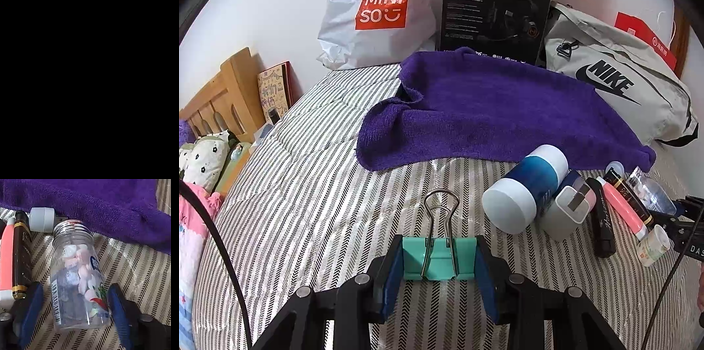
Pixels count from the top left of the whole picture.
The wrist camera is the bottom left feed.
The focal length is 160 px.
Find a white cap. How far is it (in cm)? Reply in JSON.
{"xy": [43, 219], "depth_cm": 13.7}
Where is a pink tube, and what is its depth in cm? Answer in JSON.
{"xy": [7, 259], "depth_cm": 12.3}
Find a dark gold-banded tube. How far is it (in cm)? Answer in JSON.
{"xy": [22, 256], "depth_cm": 12.0}
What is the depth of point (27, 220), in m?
0.147
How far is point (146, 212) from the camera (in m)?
0.114
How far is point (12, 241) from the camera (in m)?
0.131
